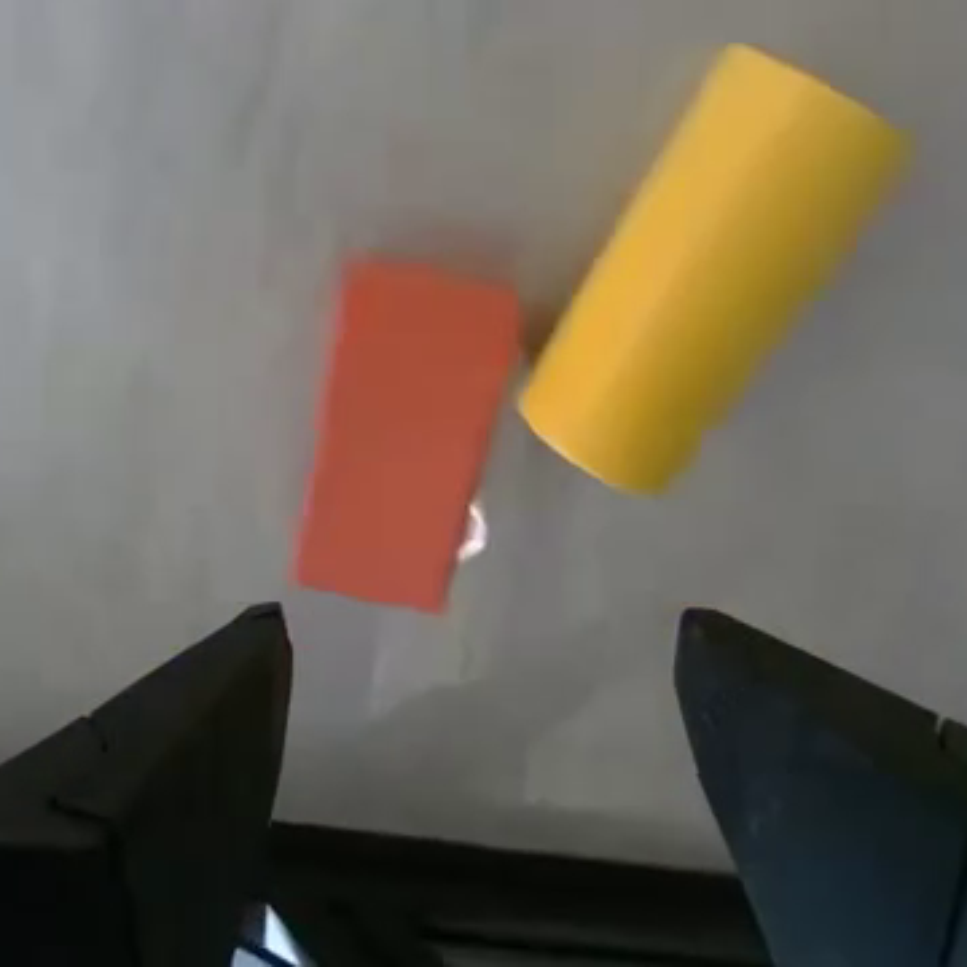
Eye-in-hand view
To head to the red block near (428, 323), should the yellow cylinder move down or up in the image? down
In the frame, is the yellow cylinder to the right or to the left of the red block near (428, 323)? right
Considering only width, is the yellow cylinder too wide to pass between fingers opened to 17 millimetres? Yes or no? yes
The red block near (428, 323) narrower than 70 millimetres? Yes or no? yes
